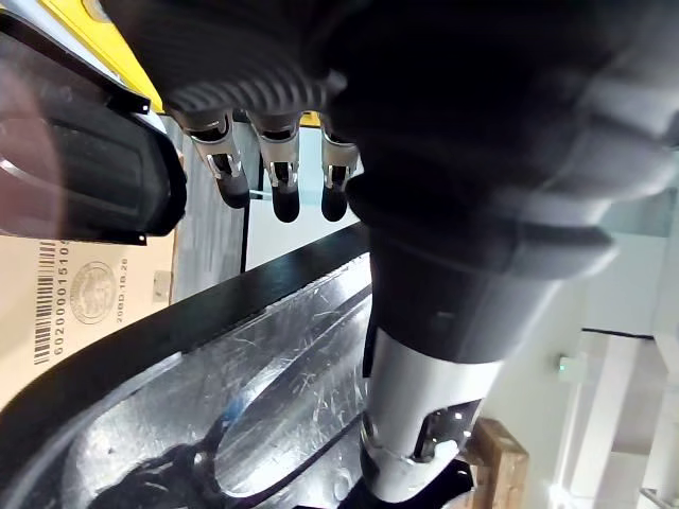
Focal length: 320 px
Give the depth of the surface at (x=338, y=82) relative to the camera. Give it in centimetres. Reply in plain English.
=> Somewhere near 6.2 centimetres.
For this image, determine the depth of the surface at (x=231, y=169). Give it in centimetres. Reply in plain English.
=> Its depth is about 16.0 centimetres.
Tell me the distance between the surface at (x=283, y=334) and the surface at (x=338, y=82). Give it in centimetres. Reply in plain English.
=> Roughly 10.8 centimetres in a straight line.
